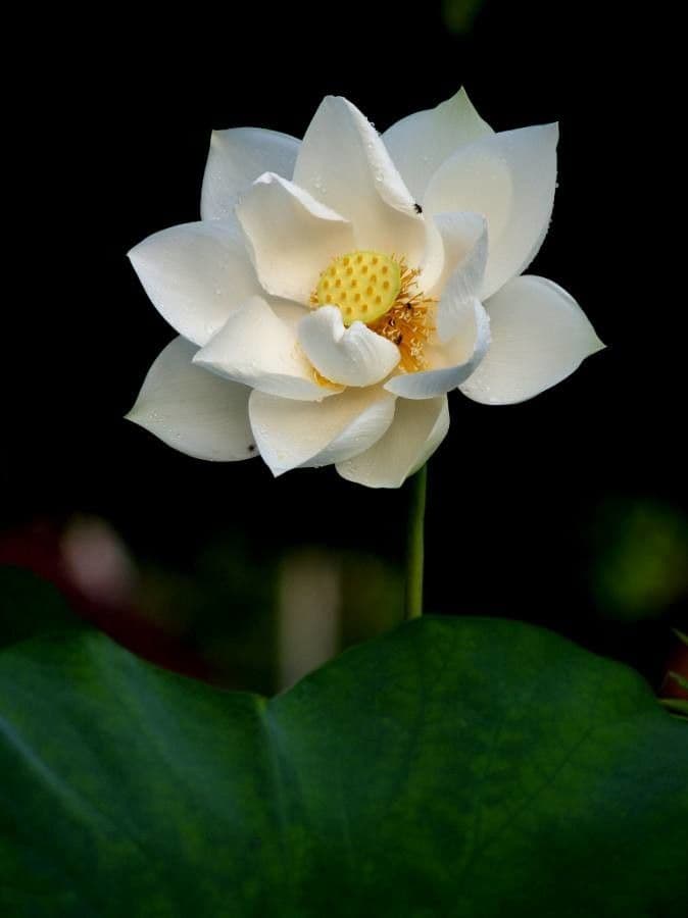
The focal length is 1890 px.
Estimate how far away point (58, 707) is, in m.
0.711
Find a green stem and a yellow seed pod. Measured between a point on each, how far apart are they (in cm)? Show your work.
Green stem: pixel (414, 543), depth ≈ 76.4 cm
Yellow seed pod: pixel (359, 286), depth ≈ 74.0 cm
Offset across the image ≈ 10.4 cm
Depth offset = 76.4 - 74.0 = 2.4 cm
Straight-line distance = √(offset across the image² + depth offset²) = √(10.4² + 2.4²) = 10.7 cm
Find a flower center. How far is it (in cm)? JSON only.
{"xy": [380, 301], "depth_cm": 73.4}
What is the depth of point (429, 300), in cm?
74.8
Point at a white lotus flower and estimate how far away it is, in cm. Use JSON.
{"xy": [356, 291], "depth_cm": 73.9}
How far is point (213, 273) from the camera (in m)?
0.757
